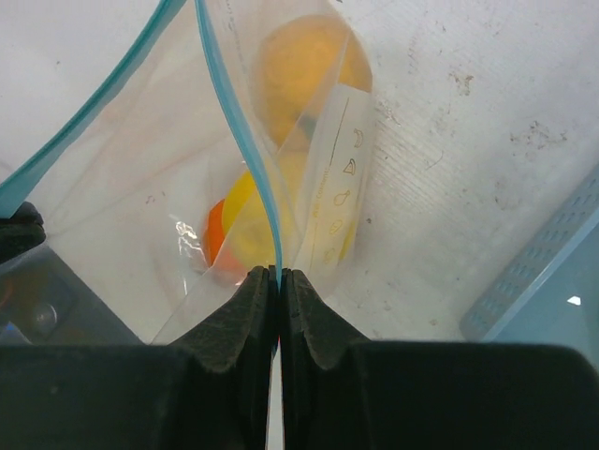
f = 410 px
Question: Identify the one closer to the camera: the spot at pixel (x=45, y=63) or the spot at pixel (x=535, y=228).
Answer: the spot at pixel (x=535, y=228)

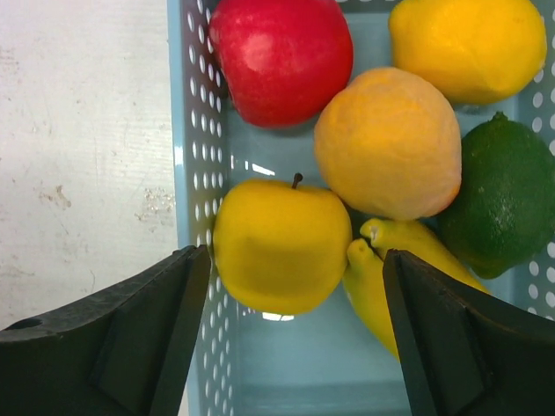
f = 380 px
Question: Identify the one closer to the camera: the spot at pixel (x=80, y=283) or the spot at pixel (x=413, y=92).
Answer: the spot at pixel (x=413, y=92)

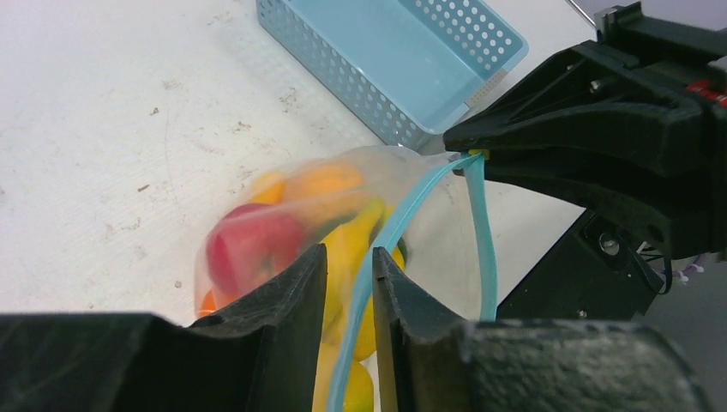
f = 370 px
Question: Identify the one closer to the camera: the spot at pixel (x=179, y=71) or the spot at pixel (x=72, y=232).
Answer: the spot at pixel (x=72, y=232)

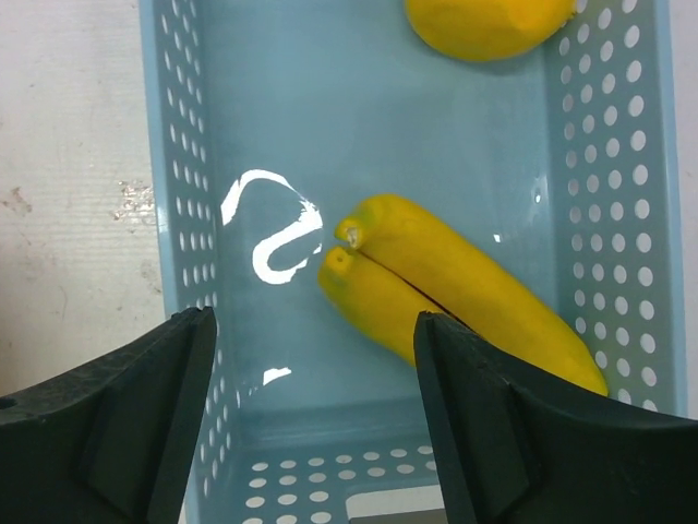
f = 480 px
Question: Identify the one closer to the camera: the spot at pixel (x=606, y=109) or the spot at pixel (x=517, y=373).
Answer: the spot at pixel (x=517, y=373)

